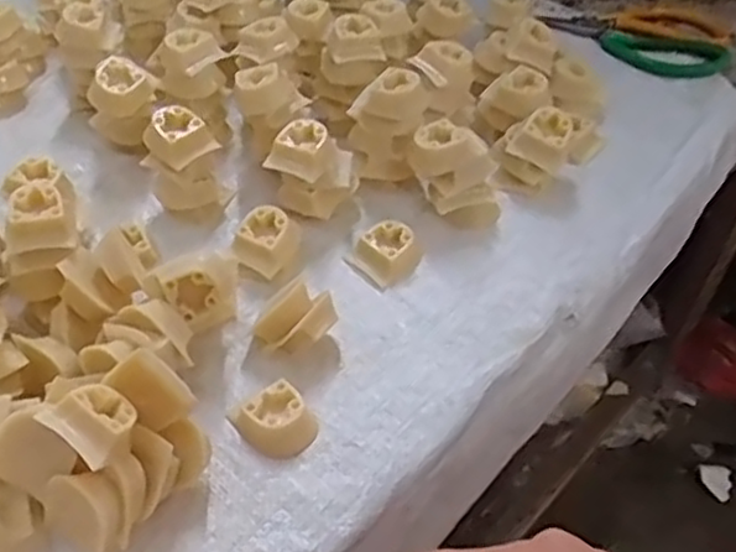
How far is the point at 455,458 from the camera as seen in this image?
18.37 inches

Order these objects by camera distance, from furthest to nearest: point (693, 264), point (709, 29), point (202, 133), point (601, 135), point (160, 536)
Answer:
point (693, 264), point (709, 29), point (601, 135), point (202, 133), point (160, 536)

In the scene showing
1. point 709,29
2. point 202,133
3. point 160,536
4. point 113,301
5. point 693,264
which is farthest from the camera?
point 693,264

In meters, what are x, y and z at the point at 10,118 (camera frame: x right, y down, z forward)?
(-0.289, -0.127, 0.646)

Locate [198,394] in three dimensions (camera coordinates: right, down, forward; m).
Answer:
(-0.099, 0.069, 0.475)

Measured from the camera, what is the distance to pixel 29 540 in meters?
0.390

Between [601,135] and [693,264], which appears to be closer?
[601,135]

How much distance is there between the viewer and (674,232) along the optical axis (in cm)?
60.3

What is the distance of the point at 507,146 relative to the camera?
1.897 feet

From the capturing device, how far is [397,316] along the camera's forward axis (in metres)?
0.506

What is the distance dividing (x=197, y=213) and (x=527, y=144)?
0.233 m

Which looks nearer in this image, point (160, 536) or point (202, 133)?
point (160, 536)

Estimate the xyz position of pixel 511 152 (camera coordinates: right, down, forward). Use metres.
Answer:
(0.100, -0.086, 0.577)

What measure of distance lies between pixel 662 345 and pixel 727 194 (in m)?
0.270

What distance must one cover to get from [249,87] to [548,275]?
0.236 metres

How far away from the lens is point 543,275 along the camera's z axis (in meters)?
0.535

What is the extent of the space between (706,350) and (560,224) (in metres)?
0.883

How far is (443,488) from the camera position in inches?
18.31

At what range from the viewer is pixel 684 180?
61.7cm

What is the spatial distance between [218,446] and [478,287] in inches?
7.64

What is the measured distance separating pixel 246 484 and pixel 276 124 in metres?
0.253

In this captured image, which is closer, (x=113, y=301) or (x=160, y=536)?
(x=160, y=536)

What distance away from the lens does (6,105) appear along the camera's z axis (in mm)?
659
